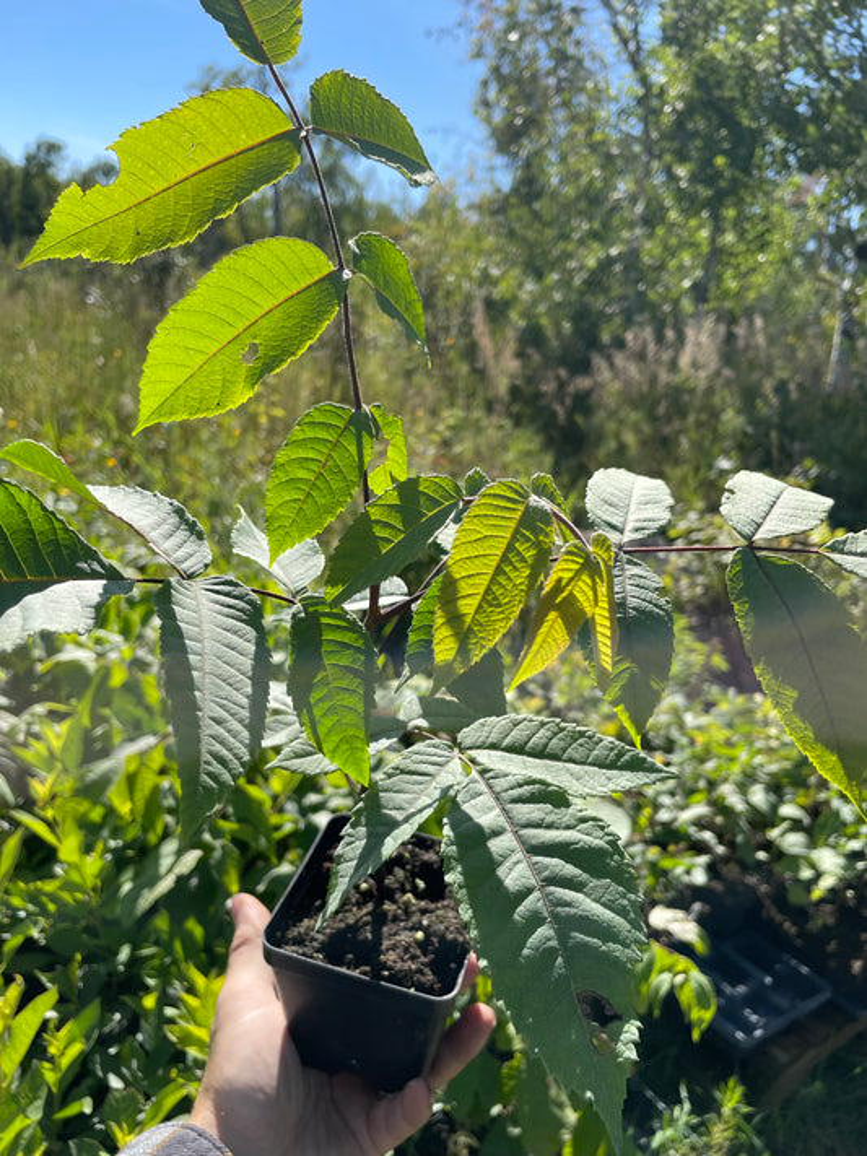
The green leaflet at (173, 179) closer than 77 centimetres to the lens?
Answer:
Yes
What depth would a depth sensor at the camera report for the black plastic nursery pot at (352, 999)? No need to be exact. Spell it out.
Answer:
Forty-seven centimetres
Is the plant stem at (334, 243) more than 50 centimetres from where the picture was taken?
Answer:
No
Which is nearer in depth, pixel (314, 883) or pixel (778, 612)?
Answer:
Pixel (778, 612)
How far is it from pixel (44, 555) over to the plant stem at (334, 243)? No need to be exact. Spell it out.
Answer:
Fifteen centimetres
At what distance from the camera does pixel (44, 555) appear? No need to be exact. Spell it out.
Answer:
Thirty-six centimetres
